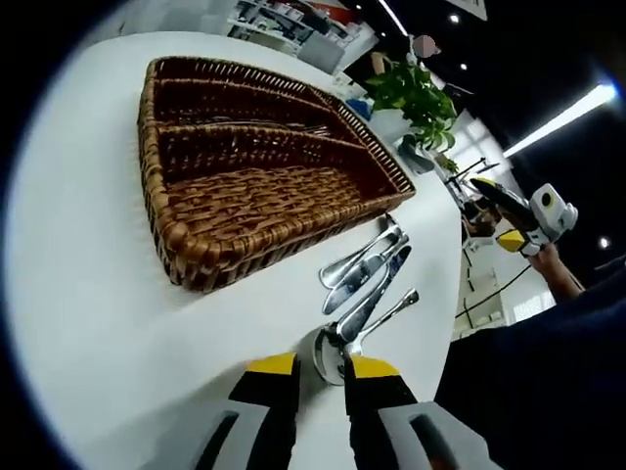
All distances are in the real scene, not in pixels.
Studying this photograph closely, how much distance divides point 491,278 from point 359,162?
3.934 metres

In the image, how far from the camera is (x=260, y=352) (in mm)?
105

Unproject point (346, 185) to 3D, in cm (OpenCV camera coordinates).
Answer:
(2.8, -8.6, 25.1)

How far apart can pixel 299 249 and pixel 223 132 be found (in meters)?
0.098

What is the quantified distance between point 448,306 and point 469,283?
3.891 metres

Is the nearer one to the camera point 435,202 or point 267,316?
point 267,316

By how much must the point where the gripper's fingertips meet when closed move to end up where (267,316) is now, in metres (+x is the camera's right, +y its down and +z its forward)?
(-0.032, -0.013, -0.007)

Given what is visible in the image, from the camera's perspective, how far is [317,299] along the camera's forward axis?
5.81 inches

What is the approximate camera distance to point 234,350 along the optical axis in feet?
0.314

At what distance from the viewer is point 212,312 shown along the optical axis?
9.7 cm

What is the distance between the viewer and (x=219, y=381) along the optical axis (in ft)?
0.270

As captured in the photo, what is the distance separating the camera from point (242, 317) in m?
0.106

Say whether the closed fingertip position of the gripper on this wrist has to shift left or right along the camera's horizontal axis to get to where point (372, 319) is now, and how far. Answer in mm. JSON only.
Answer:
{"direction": "right", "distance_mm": 45}

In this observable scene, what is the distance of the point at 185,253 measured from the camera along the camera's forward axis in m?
0.062

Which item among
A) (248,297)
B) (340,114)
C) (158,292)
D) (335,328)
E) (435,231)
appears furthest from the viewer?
(435,231)

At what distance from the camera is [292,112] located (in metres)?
0.219

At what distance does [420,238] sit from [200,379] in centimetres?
38.7

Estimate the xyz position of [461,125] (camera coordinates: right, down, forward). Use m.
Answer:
(3.225, -3.019, 3.386)

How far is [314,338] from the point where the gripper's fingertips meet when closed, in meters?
0.010

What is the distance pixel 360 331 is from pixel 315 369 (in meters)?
0.053

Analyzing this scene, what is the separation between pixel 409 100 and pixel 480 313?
3.622 m

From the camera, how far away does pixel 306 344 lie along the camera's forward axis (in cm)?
12.6

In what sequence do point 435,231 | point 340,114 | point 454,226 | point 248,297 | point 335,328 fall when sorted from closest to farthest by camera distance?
1. point 248,297
2. point 335,328
3. point 340,114
4. point 435,231
5. point 454,226

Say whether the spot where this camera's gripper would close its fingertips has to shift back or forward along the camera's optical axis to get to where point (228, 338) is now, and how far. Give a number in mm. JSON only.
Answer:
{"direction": "back", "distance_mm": 28}

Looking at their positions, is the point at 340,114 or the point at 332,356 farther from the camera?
the point at 340,114

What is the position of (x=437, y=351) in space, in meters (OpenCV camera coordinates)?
(0.161, 0.138, 0.239)

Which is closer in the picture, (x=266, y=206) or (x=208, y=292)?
(x=208, y=292)
